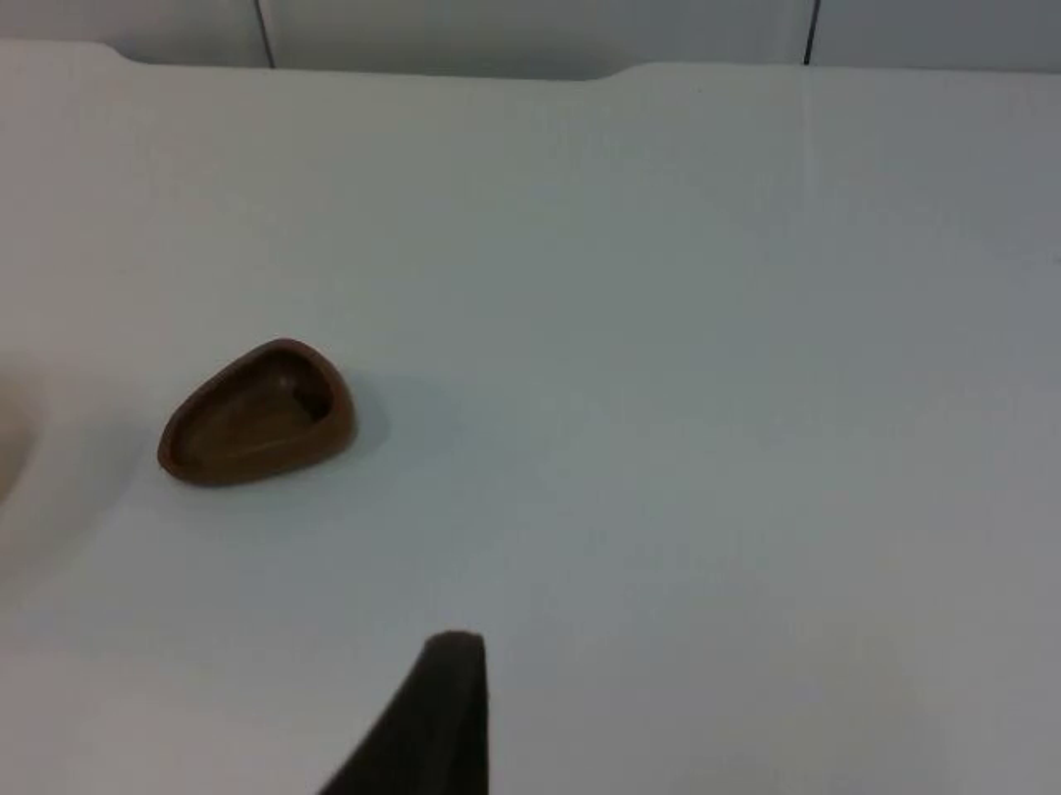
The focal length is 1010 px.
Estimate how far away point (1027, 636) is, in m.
0.428
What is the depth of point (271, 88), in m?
0.733
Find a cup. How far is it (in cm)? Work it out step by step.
Location: (257, 414)
Edges: (158, 461), (344, 381)
Apparent size = sqrt((344 - 158)^2 + (461 - 381)^2) = 202 px
Real size: about 9.5 cm
Depth = focal length * real size / apparent size = 1010 * 9.5 / 202 = 47.5 cm
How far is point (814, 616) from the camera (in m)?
0.437
